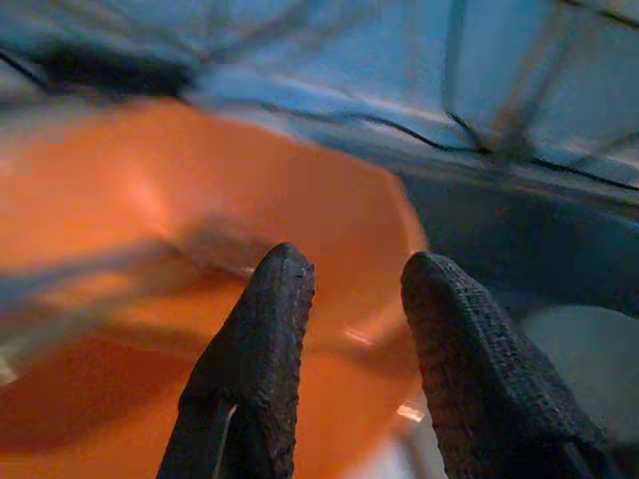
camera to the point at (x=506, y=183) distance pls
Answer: 0.488 m
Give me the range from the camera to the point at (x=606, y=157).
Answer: 0.579 m
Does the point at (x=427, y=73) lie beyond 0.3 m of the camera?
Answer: Yes
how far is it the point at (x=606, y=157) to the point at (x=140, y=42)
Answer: 0.630 m
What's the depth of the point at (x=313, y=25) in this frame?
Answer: 0.427 m
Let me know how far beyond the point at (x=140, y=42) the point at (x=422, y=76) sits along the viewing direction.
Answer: 0.072 m
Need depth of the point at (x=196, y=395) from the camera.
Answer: 0.060 m
